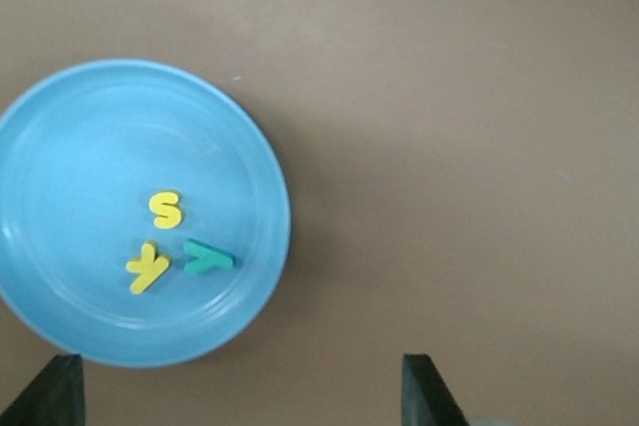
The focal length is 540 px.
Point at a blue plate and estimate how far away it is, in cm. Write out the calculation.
Pixel: (109, 134)
Edge pixels: (130, 60), (130, 365)
Size in pixels = 365 - 60 = 305 px
True size ~ 19.8 cm
Distance = focal length * true size / size in pixels = 540 * 19.8 / 305 = 35.1 cm
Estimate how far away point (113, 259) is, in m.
0.359
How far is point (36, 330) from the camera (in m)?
0.346
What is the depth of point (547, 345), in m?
0.384
